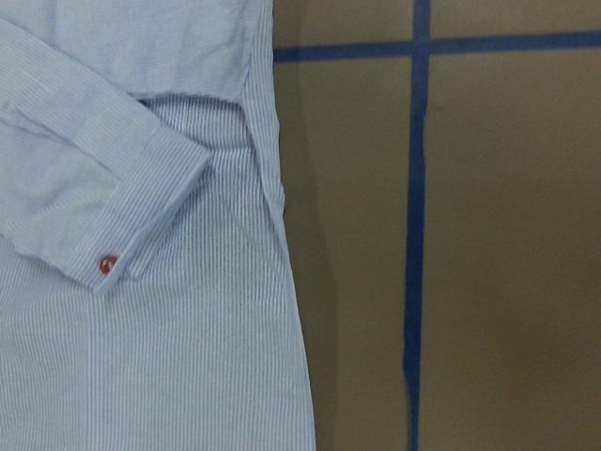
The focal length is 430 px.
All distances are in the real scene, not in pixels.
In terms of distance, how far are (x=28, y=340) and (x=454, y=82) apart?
0.323 metres

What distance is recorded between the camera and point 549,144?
0.798ft

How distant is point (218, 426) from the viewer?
10.65 inches

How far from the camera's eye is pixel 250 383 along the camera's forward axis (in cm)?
26.8

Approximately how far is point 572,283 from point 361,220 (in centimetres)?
12.0

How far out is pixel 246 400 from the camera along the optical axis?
268 mm

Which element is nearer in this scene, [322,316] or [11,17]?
[322,316]

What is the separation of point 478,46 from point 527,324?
0.531ft

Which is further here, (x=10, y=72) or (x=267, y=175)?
(x=10, y=72)

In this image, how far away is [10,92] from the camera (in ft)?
1.021

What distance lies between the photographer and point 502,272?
24.5 cm

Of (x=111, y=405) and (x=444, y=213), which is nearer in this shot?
(x=444, y=213)

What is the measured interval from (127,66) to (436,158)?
0.212m

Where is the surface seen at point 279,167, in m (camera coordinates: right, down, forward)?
(-0.014, -0.034, 0.265)

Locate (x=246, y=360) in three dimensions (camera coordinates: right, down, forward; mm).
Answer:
(-34, 85, 270)

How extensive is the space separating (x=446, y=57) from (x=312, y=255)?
142 mm

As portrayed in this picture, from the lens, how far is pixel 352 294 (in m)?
0.261

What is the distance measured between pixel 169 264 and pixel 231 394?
90mm

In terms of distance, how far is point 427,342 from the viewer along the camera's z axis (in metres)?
0.251

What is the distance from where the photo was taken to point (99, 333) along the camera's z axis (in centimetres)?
28.6

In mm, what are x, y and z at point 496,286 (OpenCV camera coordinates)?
(110, 35, 245)

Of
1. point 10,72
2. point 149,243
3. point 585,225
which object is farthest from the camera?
point 10,72

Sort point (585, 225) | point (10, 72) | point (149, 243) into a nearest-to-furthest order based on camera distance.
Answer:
point (585, 225) → point (149, 243) → point (10, 72)
